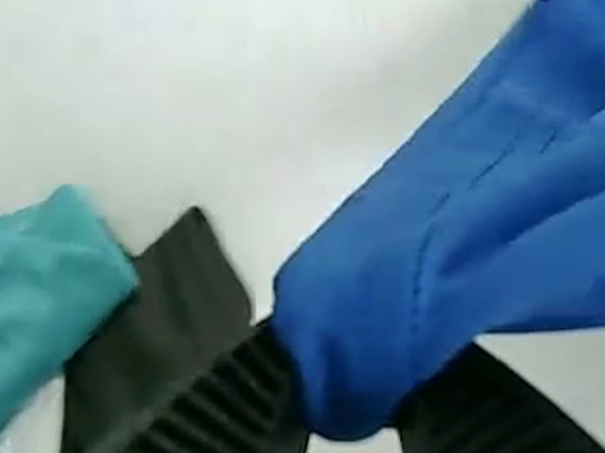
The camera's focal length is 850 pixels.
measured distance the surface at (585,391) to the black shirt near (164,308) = 16 cm
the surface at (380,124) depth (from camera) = 34 cm
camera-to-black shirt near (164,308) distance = 33 cm
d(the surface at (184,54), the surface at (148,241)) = 8 cm
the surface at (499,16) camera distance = 32 cm
